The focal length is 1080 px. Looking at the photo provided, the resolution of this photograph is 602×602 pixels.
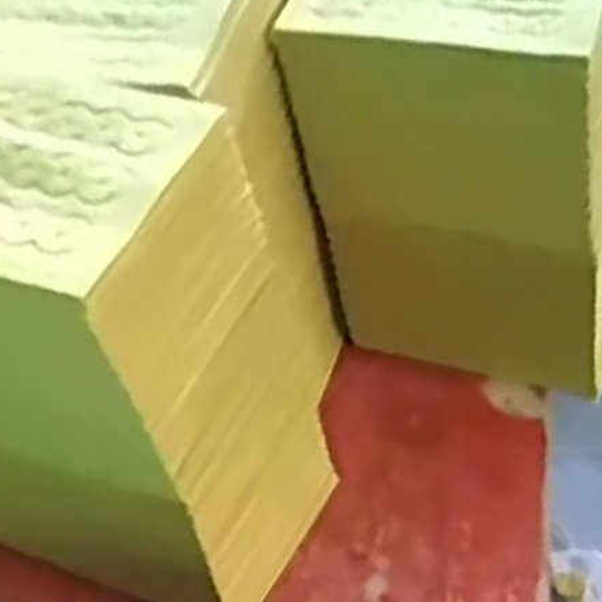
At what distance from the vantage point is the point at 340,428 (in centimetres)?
64.0

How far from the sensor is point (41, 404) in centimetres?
46.8

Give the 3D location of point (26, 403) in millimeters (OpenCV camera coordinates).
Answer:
(-119, 45, 475)

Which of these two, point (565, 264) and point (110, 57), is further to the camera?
point (565, 264)

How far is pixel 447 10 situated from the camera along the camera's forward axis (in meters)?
0.56

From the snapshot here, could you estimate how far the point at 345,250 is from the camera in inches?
25.54

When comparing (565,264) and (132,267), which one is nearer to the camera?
(132,267)

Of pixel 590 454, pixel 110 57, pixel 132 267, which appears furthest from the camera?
pixel 590 454

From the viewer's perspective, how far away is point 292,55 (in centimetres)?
56.4

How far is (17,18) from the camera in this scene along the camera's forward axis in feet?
1.82

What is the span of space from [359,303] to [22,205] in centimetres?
27.5

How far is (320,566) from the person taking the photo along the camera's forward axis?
1.877 feet

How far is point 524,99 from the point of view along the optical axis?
53.8cm

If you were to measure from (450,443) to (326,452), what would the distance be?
77mm

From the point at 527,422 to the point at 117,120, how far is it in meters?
0.30

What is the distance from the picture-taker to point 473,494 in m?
0.60

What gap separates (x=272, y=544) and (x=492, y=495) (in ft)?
0.44

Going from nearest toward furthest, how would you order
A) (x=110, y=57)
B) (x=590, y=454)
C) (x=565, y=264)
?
(x=110, y=57), (x=565, y=264), (x=590, y=454)

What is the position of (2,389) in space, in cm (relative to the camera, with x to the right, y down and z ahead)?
(-13.0, 3.9, 47.5)

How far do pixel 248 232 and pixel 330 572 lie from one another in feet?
0.64

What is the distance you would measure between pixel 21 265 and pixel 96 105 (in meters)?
0.10

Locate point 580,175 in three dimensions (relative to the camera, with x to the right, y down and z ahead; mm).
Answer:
(142, -63, 554)
